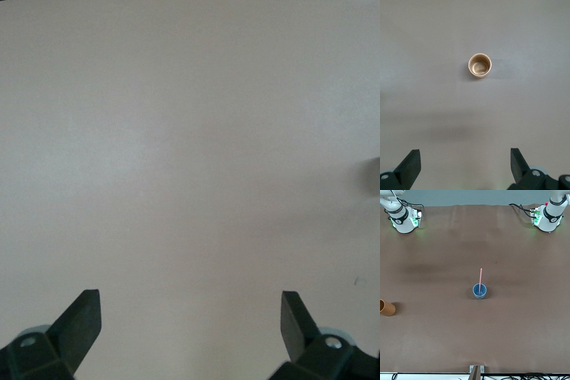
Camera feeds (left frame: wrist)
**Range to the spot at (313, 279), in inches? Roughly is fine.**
25 in.

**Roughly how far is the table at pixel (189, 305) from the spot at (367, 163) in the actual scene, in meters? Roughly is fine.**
0.48 m.

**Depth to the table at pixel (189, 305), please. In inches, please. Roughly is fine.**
26 in.

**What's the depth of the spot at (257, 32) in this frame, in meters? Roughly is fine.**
0.60 m.

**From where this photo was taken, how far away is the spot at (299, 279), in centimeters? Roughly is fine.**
64 cm.

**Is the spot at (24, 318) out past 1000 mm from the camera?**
No.

